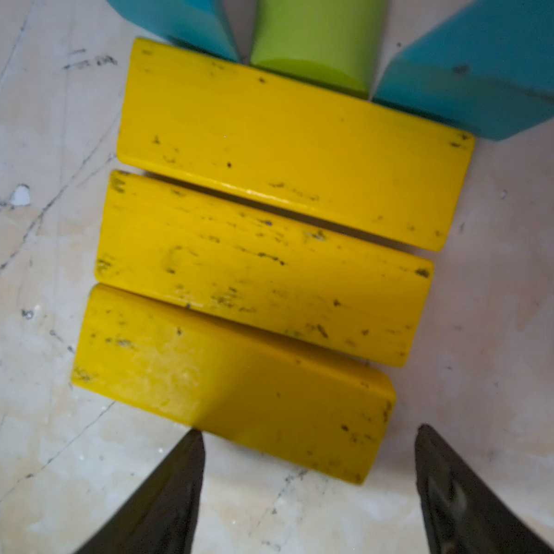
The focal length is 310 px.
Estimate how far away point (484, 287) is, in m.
0.10
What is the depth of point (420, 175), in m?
0.08
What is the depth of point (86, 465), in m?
0.11
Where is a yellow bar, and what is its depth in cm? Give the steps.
Location: (231, 128)
Edges: (124, 98), (459, 192)
Apparent span = √((459 - 124)² + (192 - 98)²) = 348 px
True span ≈ 9.0 cm
Depth = focal length × true span / apparent span = 310 × 9.0 / 348 = 8.0 cm
